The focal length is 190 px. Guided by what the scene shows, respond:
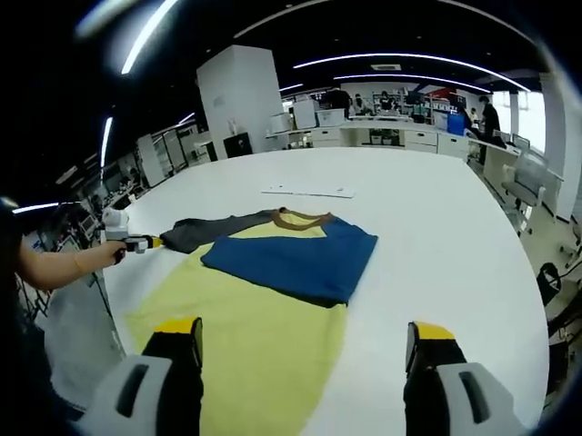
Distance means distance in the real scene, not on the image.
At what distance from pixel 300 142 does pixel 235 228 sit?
2974mm

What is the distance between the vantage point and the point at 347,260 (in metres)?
0.284

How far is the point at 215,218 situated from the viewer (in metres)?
0.509

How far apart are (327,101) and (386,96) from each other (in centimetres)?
242.2

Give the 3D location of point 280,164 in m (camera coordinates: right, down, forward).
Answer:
(-0.096, -0.317, 0.855)

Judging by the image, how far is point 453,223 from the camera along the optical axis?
304 mm

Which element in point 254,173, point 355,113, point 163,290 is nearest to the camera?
point 163,290

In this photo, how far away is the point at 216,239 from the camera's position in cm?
40.6

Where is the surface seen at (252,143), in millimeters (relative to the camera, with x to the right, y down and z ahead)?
(-744, -1358, 2649)

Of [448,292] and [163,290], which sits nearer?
[448,292]

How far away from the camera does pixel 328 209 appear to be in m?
0.433

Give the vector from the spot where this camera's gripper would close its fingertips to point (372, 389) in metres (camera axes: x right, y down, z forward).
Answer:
(0.060, 0.101, 0.006)

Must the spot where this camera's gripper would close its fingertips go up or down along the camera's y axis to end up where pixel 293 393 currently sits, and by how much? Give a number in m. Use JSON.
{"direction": "down", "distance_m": 0.110}

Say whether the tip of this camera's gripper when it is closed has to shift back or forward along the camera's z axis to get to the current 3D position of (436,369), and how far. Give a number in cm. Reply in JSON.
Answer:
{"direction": "back", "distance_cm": 8.0}

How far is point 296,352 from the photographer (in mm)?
186

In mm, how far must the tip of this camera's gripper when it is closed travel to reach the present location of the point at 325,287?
125

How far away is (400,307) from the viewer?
205 millimetres

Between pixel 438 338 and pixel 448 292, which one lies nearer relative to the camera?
pixel 438 338

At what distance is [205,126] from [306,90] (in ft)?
13.823

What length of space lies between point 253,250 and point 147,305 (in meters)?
0.253

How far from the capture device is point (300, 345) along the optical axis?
0.634ft

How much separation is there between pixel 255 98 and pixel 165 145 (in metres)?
4.053

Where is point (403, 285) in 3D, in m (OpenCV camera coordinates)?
(0.140, 0.073, 0.230)

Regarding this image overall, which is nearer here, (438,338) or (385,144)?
(438,338)

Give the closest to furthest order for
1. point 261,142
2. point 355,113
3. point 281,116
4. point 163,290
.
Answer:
1. point 163,290
2. point 281,116
3. point 261,142
4. point 355,113

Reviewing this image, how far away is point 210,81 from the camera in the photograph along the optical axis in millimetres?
2193

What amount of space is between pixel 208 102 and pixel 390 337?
367.4 cm
